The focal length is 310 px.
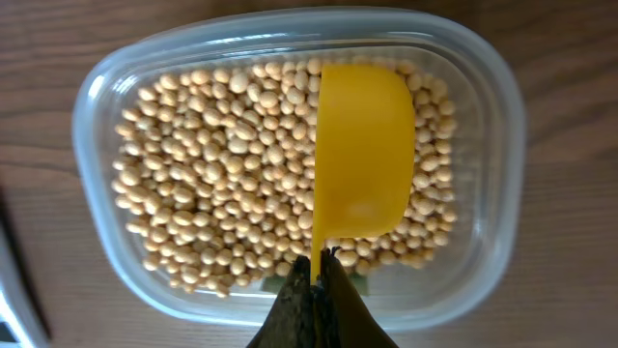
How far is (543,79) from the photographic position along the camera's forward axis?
0.507 feet

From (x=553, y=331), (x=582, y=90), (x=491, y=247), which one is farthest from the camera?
(x=553, y=331)

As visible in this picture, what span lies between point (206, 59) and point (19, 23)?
0.523ft

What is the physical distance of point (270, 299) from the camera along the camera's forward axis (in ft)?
0.453

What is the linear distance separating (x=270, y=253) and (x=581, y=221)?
172mm

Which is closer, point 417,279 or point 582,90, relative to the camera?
point 417,279

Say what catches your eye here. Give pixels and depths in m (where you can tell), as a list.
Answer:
- tan beans (213, 174): 0.131 m
- yellow scoop (362, 154): 0.093 m
- clear rounded-rectangular container (502, 126)

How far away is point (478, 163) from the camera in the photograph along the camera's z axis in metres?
0.113

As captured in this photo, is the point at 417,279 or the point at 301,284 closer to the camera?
the point at 301,284

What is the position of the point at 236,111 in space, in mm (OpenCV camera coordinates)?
(-29, -25, 128)

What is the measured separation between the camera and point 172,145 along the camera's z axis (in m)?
0.128

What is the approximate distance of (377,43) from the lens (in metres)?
0.102

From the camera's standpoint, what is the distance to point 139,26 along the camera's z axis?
0.175 meters

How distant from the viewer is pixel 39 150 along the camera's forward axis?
0.209 m

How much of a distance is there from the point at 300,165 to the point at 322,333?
0.076 meters

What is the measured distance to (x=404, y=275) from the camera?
138mm

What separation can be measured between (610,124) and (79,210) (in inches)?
12.75

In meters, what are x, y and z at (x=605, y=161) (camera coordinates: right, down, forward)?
(0.156, -0.005, 0.162)
